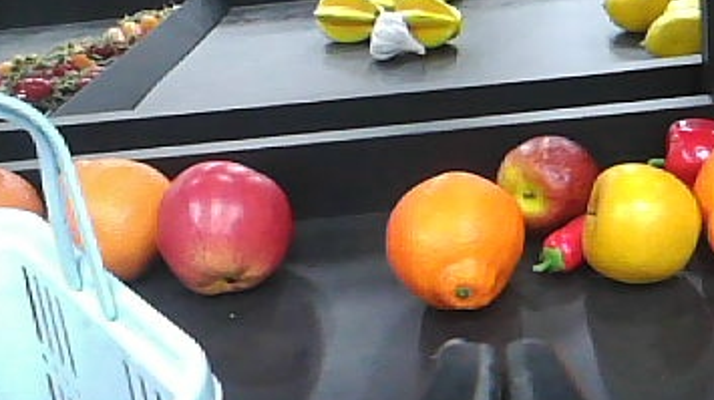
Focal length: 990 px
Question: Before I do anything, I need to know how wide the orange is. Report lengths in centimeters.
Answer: 9.1 cm

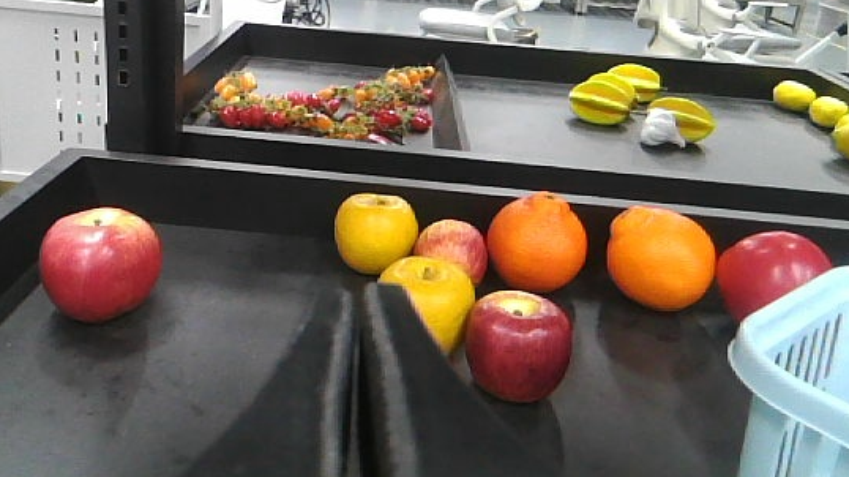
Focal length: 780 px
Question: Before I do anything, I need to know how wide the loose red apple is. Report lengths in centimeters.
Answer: 7.8 cm

